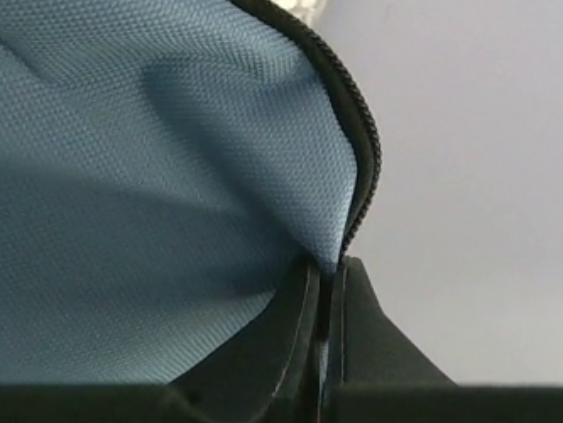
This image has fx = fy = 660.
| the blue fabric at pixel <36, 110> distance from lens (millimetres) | 139 |
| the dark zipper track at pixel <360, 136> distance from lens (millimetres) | 131 |
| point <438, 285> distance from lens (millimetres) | 857 |
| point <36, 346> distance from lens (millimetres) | 162 |
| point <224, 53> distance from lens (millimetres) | 131 |
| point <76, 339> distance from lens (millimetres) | 163 |
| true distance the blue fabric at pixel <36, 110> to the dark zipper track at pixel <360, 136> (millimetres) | 65 |
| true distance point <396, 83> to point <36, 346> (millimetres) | 742 |
